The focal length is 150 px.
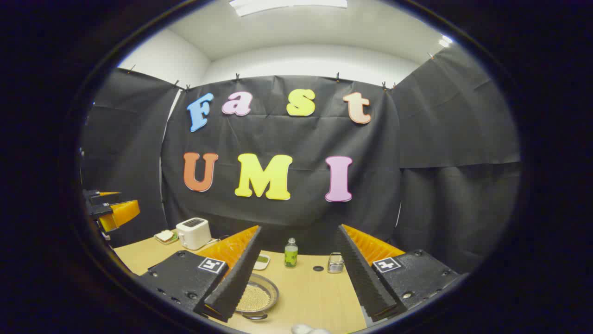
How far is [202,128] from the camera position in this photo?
85.4 cm

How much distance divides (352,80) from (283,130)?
2.530 feet

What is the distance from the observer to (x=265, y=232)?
84.6 centimetres

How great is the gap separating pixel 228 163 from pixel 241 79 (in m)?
0.804

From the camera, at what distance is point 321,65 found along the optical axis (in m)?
1.010

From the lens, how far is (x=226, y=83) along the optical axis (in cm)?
90.1

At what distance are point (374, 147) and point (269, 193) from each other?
2.477ft

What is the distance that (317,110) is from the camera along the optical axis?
0.935 meters

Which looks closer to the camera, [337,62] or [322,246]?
[322,246]

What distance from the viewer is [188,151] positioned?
825 mm

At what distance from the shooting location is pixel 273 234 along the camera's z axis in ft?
2.772

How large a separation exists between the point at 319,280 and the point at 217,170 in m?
0.930

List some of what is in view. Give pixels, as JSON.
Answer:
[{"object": "table", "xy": [315, 292]}]

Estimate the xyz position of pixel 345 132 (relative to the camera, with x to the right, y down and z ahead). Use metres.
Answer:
(0.313, -0.280, 0.904)

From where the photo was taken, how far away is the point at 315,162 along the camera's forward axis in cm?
89.3

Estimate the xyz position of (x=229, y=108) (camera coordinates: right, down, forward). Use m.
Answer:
(-0.504, -0.521, 0.918)

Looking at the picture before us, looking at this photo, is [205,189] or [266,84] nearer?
[205,189]
